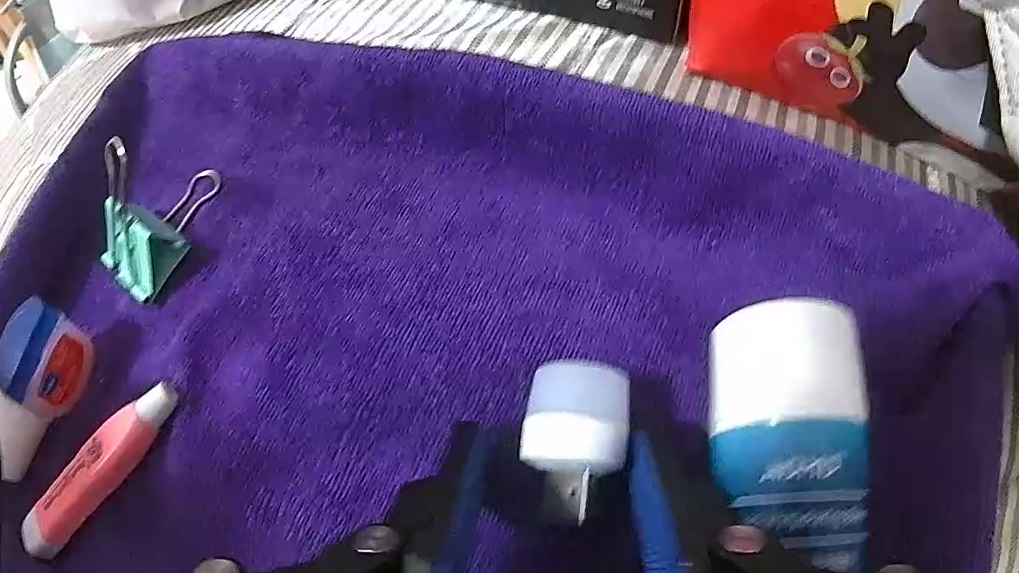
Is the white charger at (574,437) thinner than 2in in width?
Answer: Yes
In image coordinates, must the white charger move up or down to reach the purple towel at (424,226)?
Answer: Up
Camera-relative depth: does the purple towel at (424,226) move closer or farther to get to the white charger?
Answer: Closer
